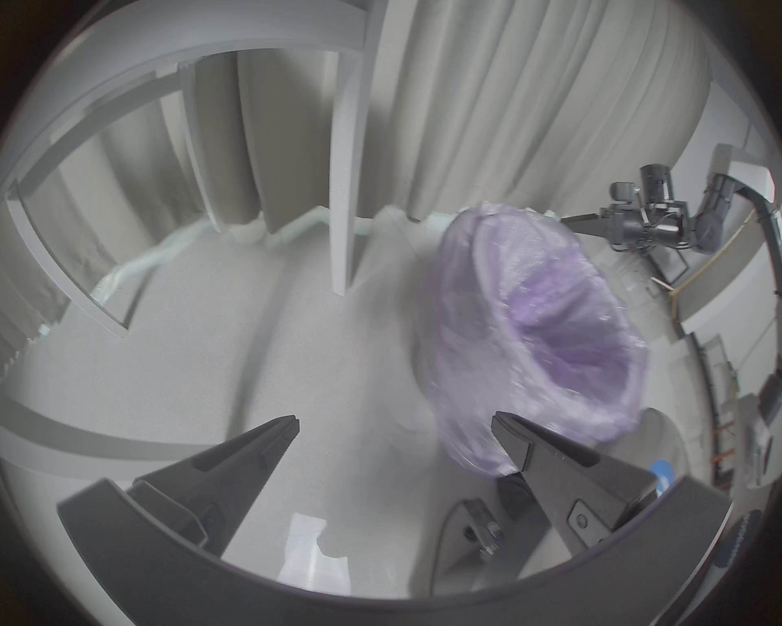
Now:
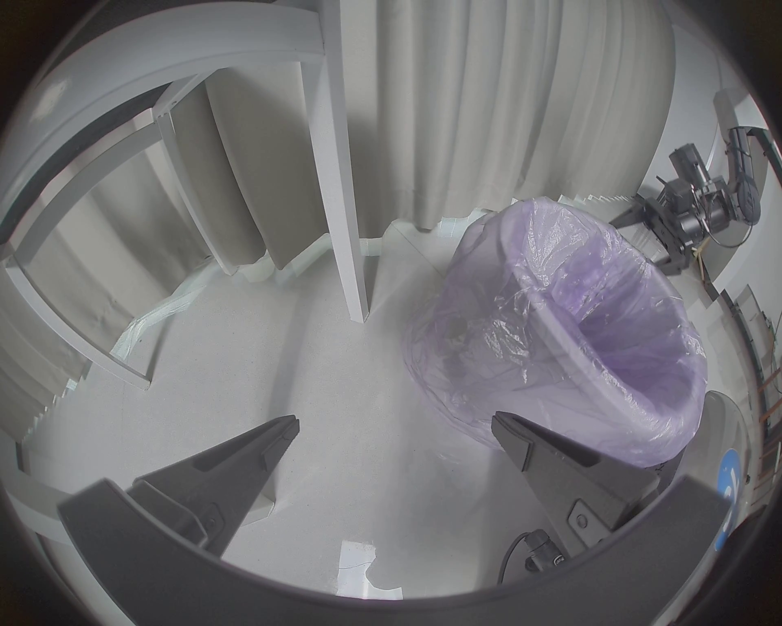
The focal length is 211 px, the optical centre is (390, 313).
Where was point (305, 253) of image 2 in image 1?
[296, 222]
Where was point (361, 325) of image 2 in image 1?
[342, 298]
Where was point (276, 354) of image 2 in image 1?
[257, 314]
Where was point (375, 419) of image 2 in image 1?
[344, 384]
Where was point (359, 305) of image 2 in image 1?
[343, 279]
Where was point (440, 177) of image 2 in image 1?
[438, 174]
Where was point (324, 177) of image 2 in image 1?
[335, 158]
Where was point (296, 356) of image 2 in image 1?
[276, 318]
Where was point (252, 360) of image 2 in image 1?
[233, 317]
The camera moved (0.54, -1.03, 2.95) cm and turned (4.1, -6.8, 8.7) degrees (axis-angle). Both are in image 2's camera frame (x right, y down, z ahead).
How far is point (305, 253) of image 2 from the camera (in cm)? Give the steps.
Same point in image 1: (296, 222)
Lens distortion: too large to triangulate
Depth by eye ≈ 50.3 cm
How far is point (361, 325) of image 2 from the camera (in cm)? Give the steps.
Same point in image 1: (342, 298)
Lens distortion: small
Without the rotation = (342, 298) rotated by (-4.1, 6.8, -8.7) degrees = (367, 319)
Disparity in x = 367 - 361 = 6 px, too small to triangulate
Depth by eye ≈ 36.8 cm
